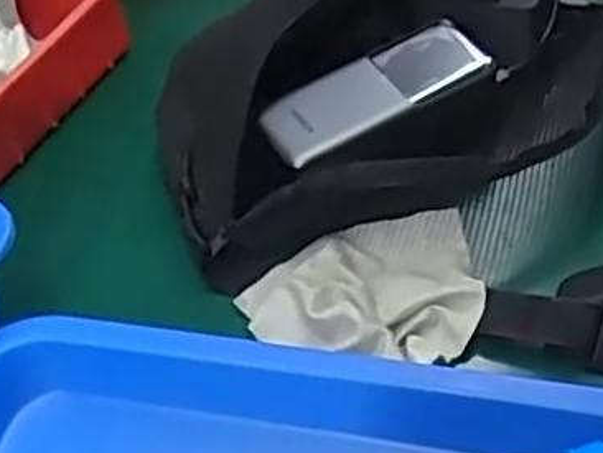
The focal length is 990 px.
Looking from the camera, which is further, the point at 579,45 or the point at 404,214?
the point at 579,45

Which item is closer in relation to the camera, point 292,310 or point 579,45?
point 292,310

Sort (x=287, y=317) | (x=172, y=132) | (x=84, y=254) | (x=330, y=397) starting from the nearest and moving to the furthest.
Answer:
(x=330, y=397) < (x=287, y=317) < (x=172, y=132) < (x=84, y=254)

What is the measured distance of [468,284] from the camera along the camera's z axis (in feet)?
1.577

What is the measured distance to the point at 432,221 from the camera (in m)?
0.532

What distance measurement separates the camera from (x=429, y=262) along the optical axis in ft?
1.655

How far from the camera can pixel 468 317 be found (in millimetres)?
470

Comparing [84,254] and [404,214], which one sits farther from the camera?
[84,254]

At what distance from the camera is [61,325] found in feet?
1.549

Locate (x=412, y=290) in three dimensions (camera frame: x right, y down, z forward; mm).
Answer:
(56, 32, 492)

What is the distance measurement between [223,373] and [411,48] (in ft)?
0.692

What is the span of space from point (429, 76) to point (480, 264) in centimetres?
10.5

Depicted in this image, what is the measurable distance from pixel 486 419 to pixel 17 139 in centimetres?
31.9

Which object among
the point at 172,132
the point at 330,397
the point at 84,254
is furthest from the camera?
the point at 84,254

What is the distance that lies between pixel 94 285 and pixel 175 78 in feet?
0.641

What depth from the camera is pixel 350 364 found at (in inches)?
17.22

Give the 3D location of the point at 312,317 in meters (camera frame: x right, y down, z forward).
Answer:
(0.005, 0.044, 0.483)

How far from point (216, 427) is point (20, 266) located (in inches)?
10.05

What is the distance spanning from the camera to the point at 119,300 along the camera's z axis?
2.321ft

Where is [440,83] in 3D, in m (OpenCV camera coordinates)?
(0.074, -0.076, 0.526)

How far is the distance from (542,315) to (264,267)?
150 millimetres

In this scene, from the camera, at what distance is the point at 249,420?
1.507 ft

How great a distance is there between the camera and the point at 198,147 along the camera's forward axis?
547 millimetres
